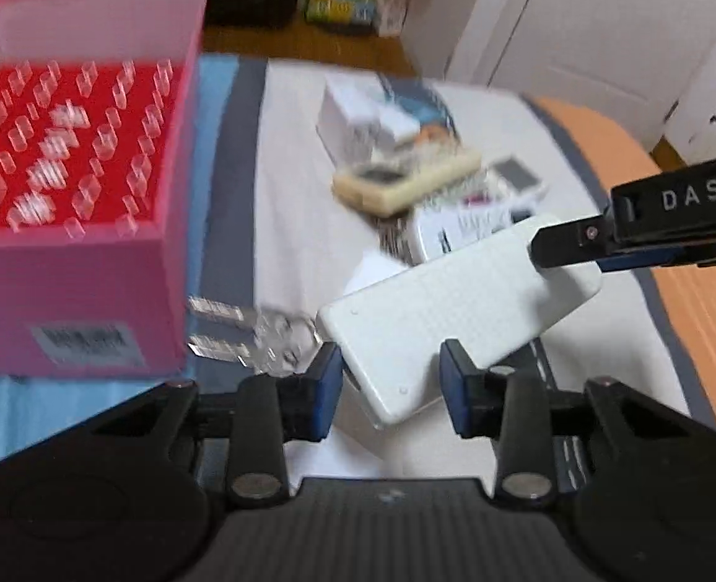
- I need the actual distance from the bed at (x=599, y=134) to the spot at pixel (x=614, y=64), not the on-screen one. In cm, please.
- Around 105.6cm.
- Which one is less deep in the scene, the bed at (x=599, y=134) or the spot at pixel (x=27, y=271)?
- The spot at pixel (x=27, y=271), it seems.
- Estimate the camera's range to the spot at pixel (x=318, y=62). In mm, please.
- The spot at pixel (x=318, y=62) sits about 1338mm away.
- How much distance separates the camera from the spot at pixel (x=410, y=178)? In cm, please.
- Looks like 31.8cm.
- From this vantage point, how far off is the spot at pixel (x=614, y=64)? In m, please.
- Estimated at 1.250m.
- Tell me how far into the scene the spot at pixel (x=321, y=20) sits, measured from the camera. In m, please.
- The camera is 1.499m from the spot at pixel (x=321, y=20).
